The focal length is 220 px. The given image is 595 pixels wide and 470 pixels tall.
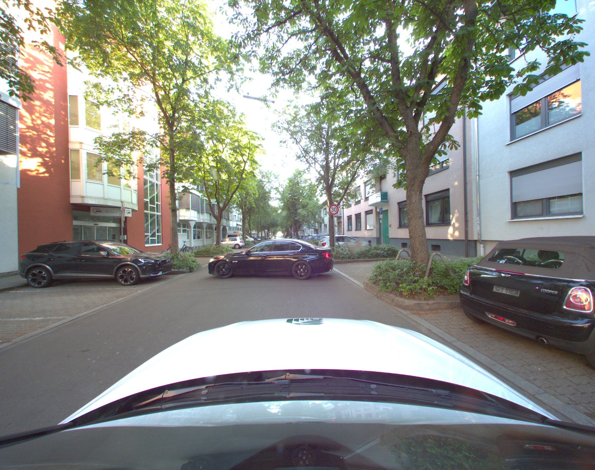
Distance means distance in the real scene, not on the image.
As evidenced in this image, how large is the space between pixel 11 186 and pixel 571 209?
20.4m

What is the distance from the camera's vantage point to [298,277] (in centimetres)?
774

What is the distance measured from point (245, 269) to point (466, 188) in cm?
1074

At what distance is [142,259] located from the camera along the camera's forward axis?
7.71m

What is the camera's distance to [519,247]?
319cm

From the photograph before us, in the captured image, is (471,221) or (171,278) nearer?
(171,278)

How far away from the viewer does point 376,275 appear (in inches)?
244

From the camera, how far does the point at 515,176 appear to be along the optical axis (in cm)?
863

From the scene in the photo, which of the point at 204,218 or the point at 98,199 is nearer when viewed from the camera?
the point at 98,199

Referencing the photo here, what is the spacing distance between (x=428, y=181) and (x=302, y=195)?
97.1 feet

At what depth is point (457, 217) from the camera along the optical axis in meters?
11.3

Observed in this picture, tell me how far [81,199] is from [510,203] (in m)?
20.2

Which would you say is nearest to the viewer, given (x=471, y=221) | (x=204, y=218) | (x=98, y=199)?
(x=471, y=221)

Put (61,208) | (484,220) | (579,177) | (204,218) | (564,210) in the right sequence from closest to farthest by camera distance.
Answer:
(579,177)
(564,210)
(484,220)
(61,208)
(204,218)

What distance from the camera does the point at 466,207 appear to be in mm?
10596

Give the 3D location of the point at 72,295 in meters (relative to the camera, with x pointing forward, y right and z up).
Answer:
(6.31, -6.50, -1.72)

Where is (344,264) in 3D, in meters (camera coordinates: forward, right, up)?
(11.24, 2.15, -1.55)

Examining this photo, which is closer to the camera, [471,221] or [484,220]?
[484,220]

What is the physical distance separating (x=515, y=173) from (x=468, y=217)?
2.55 metres

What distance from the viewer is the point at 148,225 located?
20.5 meters

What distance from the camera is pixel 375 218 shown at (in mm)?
21060

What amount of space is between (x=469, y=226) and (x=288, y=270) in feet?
29.6

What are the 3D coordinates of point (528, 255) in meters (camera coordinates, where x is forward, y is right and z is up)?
(3.04, 3.09, -0.29)
